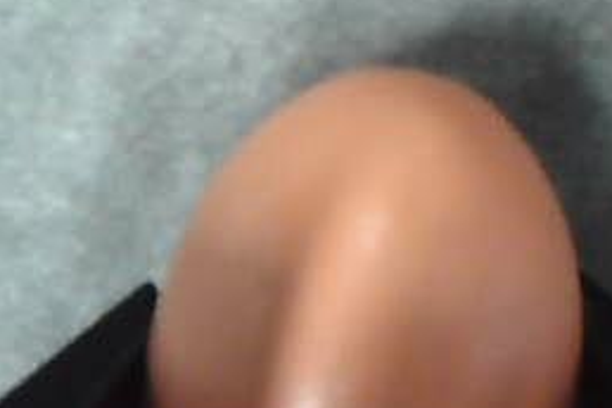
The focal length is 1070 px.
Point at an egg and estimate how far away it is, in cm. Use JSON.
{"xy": [366, 342], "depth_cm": 8.5}
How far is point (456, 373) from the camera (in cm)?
8.6
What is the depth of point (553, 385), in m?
0.091
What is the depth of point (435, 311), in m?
0.087
